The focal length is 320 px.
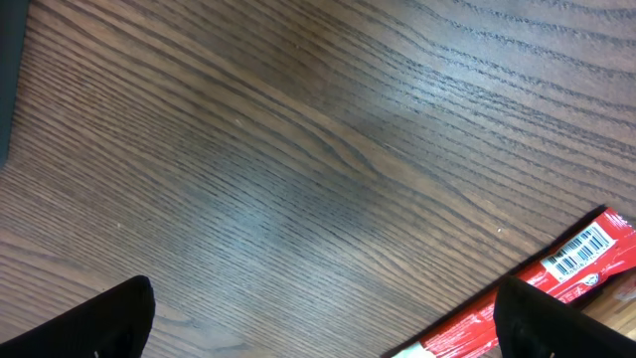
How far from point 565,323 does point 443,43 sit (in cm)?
11.9

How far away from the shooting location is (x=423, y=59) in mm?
146

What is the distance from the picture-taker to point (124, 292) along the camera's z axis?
3.28 inches

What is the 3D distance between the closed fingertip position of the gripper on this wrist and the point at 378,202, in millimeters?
87

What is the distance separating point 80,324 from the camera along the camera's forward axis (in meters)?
0.069

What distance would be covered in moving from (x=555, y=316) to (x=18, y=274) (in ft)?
0.963

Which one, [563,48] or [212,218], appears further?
[212,218]

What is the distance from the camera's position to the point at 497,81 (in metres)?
0.147

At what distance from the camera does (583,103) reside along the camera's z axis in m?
0.147

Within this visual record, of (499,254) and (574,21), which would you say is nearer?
(574,21)

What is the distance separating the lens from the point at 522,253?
0.176 m

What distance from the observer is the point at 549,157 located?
157 millimetres

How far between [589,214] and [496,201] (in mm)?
48

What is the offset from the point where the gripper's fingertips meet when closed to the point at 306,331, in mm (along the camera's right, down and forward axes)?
(-7, 65, 115)

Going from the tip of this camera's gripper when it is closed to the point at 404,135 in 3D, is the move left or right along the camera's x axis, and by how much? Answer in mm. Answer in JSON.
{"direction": "right", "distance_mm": 43}

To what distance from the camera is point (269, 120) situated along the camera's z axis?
162mm

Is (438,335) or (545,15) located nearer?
(545,15)

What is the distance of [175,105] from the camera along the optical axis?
0.537 feet

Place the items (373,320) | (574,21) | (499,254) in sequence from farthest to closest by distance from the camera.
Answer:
1. (373,320)
2. (499,254)
3. (574,21)

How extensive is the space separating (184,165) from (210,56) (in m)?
0.060

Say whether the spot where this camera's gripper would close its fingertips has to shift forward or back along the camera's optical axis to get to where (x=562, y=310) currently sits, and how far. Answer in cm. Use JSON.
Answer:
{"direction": "back", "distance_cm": 2.6}

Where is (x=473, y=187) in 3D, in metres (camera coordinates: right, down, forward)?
(0.079, 0.004, 0.166)

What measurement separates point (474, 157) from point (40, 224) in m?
0.256

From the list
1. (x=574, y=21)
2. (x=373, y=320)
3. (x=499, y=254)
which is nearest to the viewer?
(x=574, y=21)

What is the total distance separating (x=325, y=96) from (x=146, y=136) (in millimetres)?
98

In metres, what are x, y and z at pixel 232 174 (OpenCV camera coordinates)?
(-0.047, -0.003, 0.175)

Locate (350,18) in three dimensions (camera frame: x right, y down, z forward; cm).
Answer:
(1.4, -7.2, 14.3)
